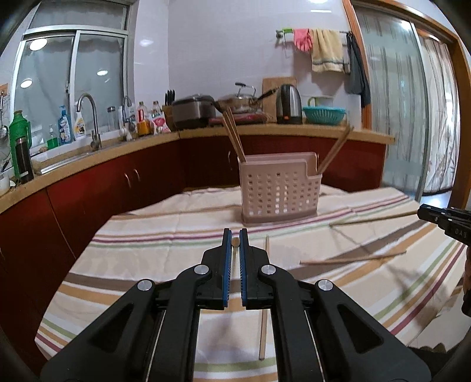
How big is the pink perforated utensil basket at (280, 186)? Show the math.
Physical size ≈ 15.4 cm
Edges: (279, 153), (283, 220)
Size in pixels = √((283 - 279)² + (220 - 153)²) = 67 px
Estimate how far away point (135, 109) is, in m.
1.115
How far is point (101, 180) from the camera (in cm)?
57.9
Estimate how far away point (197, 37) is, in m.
1.219
